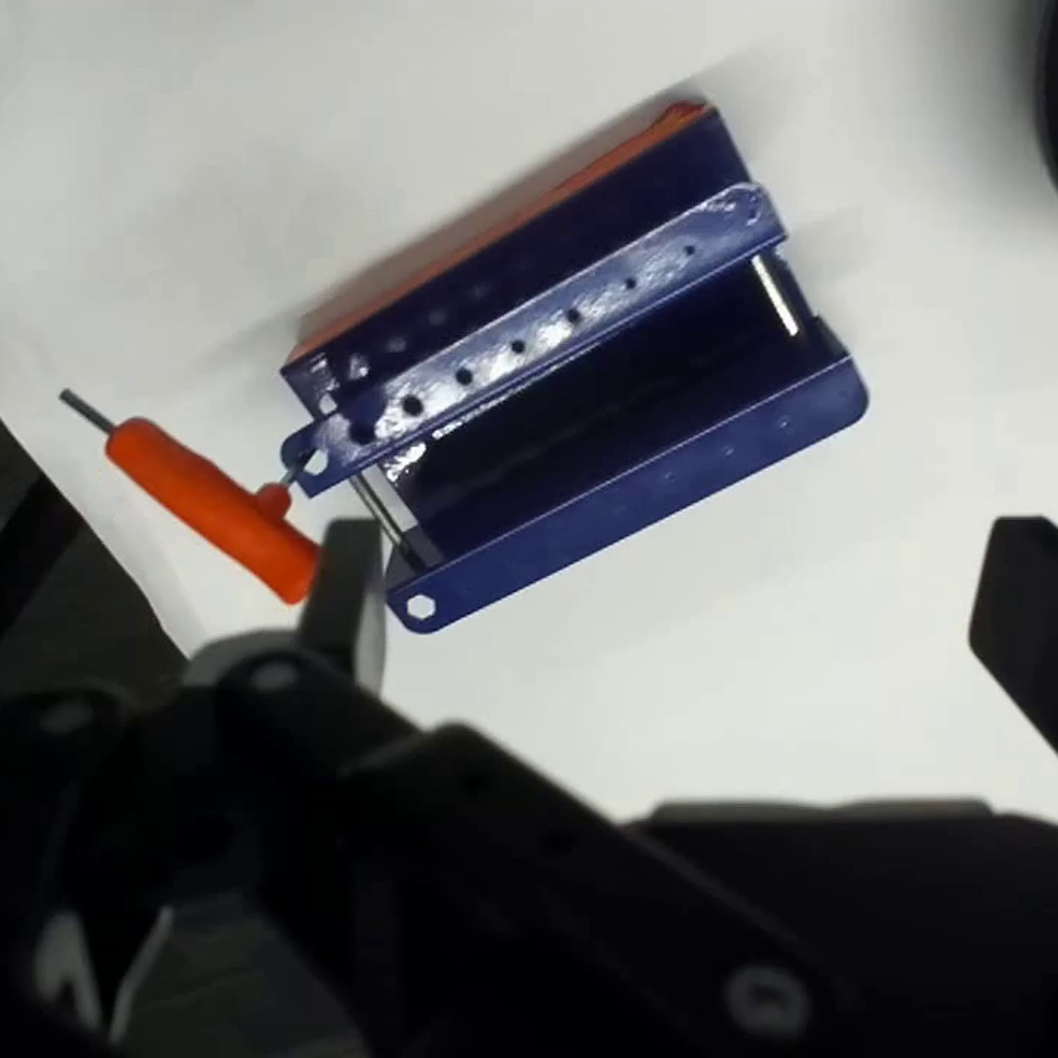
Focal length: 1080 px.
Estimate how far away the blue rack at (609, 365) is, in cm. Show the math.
Physical span ≈ 12.2 cm
Edge pixels: (477, 249), (643, 527)
Apparent span = √((643 − 477)² + (527 − 249)²) = 324 px
Distance = focal length × physical span / apparent span = 1080 × 12.2 / 324 = 40.7 cm
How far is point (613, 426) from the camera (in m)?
0.425
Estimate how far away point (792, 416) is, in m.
0.384
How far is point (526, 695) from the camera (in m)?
0.512
